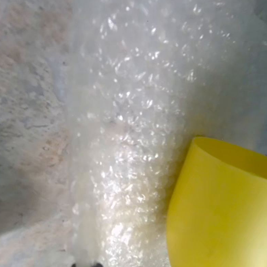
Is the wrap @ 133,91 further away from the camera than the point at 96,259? nope
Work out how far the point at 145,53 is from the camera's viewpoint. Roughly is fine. 11 cm
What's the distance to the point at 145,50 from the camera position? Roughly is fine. 10 cm
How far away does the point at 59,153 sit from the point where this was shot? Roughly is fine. 10 cm
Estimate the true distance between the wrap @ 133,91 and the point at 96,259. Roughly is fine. 10 cm
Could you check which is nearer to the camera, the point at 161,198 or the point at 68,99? the point at 68,99
